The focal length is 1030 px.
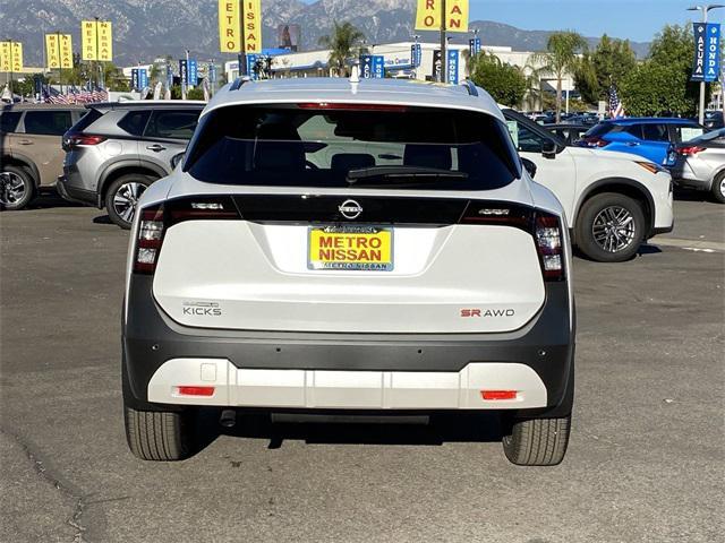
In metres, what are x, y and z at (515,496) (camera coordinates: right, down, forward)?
(0.67, 0.98, 4.47)

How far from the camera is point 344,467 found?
4.84m

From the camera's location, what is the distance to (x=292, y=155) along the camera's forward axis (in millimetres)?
4371

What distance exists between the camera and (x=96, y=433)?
17.4 ft

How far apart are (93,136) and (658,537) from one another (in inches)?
491

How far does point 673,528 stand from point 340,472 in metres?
1.50

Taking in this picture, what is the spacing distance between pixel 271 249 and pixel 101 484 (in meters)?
1.40

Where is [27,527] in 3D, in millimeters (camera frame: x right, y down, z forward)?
(-1328, 1018, 4090)

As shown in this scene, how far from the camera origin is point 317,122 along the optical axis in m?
4.49

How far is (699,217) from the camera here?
17625 mm

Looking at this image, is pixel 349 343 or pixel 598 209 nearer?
pixel 349 343

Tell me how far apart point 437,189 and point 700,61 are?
1491 inches

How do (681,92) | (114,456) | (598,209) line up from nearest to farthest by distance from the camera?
(114,456), (598,209), (681,92)

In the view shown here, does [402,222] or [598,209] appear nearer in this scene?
[402,222]

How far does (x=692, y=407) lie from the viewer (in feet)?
19.3

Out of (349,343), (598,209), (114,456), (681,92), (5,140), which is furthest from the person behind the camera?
(681,92)

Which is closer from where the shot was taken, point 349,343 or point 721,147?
point 349,343

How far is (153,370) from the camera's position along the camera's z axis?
4098 mm

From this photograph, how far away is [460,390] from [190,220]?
126cm

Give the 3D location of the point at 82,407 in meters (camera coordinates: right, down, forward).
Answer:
(-1.57, 0.77, 5.78)

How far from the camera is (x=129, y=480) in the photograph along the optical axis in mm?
4617

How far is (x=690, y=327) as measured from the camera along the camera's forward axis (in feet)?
27.1

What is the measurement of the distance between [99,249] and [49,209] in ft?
19.4
